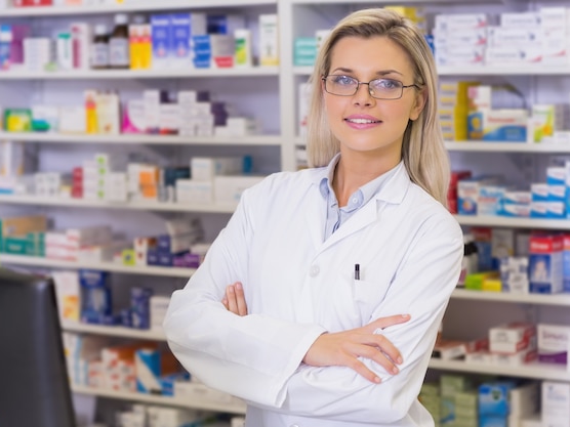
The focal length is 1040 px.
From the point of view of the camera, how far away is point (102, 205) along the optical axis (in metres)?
4.93

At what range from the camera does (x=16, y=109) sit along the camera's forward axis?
17.4 ft

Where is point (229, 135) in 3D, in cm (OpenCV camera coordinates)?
(-25, -35, 462)

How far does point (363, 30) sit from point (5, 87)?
11.5 feet

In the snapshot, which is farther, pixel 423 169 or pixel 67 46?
pixel 67 46

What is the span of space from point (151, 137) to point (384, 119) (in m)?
2.55

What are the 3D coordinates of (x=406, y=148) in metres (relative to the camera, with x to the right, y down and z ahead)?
(0.29, -0.16, 2.52)

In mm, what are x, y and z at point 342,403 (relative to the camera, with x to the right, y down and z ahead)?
(120, 395, 2151)

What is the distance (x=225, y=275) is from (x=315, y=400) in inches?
19.6

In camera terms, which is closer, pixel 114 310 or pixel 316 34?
pixel 316 34

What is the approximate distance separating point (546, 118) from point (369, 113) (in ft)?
6.05

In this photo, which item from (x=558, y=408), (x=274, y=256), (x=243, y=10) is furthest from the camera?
(x=243, y=10)

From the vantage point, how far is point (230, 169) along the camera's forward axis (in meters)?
4.78

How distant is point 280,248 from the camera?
241cm

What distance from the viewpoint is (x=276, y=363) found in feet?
7.25

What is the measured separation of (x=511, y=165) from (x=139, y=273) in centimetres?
197

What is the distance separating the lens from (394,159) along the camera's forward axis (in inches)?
96.6

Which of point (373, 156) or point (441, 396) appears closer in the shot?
point (373, 156)

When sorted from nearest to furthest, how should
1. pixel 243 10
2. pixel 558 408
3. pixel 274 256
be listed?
1. pixel 274 256
2. pixel 558 408
3. pixel 243 10

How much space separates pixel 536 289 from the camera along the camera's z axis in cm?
407

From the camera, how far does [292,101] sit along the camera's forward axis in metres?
4.45

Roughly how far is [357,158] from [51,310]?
138 centimetres

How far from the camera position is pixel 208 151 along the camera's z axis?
5.11 m
